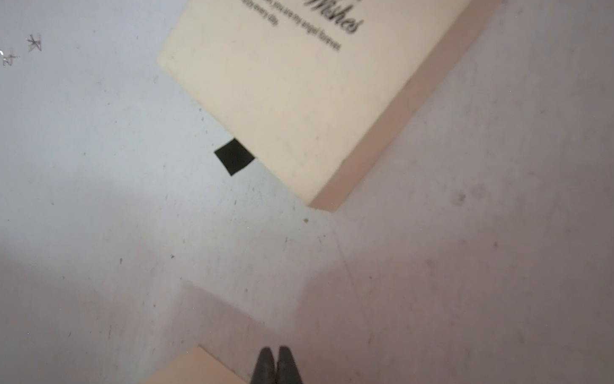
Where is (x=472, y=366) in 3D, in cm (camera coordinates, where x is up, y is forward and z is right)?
(-5.3, 9.7, 5.3)

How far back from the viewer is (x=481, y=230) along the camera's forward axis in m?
0.100

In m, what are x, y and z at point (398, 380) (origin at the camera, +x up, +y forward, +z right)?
(-0.062, 0.102, 0.031)

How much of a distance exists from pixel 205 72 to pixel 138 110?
79 millimetres

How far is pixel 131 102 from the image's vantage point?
15.1 centimetres

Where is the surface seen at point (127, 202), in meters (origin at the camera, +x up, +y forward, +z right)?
(-0.006, 0.145, -0.099)

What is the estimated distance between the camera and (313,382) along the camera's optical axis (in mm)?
110

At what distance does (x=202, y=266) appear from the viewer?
12.8 cm

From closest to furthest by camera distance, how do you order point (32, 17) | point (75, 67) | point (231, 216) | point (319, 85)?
point (319, 85) < point (231, 216) < point (75, 67) < point (32, 17)

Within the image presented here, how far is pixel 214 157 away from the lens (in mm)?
132

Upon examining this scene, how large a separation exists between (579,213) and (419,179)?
43 mm

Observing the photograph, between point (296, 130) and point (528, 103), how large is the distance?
0.075 m

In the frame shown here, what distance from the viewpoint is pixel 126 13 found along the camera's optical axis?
16.0cm

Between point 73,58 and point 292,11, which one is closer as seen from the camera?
point 292,11

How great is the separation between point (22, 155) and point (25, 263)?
71 millimetres

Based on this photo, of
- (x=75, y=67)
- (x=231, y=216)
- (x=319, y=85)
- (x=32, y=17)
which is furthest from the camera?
(x=32, y=17)

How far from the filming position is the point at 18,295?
0.547 ft

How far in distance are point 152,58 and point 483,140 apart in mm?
160

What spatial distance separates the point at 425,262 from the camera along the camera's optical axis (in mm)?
103

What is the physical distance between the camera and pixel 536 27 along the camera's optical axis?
10.2 cm

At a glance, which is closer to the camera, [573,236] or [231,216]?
[573,236]

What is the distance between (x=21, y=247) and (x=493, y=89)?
27.3cm

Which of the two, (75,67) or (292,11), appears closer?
(292,11)
